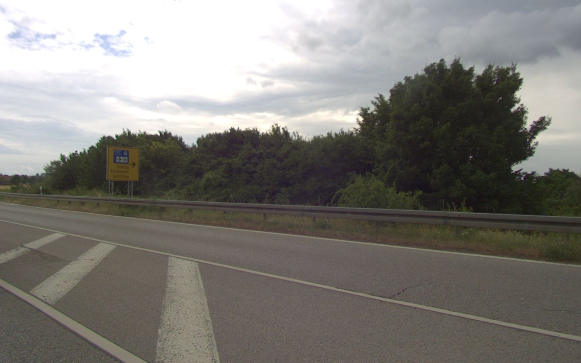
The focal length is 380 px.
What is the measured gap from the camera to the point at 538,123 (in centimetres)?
1911

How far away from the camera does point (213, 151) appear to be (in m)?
31.6

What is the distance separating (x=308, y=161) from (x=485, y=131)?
373 inches

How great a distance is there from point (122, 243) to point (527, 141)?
19.1 meters

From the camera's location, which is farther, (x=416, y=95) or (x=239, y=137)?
(x=239, y=137)

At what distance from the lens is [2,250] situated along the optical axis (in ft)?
26.6

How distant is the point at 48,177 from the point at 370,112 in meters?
37.2

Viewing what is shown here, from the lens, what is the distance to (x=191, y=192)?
27864 millimetres

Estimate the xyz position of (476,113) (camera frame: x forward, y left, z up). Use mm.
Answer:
(18372, -8749, 3101)

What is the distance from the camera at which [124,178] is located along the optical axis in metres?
22.0

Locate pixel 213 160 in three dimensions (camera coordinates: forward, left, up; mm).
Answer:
(30552, 6384, 1687)

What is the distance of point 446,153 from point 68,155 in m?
41.1

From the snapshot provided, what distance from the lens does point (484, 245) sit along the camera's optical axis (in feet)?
26.1

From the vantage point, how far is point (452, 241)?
27.6 ft

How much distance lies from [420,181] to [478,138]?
3.63 metres

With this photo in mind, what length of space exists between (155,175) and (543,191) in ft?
91.5

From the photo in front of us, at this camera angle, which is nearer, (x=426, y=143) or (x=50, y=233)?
(x=50, y=233)

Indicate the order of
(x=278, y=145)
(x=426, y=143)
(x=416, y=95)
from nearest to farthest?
(x=426, y=143) < (x=416, y=95) < (x=278, y=145)

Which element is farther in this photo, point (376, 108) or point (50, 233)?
point (376, 108)

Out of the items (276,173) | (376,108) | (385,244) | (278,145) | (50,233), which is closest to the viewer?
(385,244)

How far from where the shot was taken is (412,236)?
29.9ft

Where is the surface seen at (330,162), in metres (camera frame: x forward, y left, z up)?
(24.77, -2.54, 1.20)

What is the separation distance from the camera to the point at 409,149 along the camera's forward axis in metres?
19.5
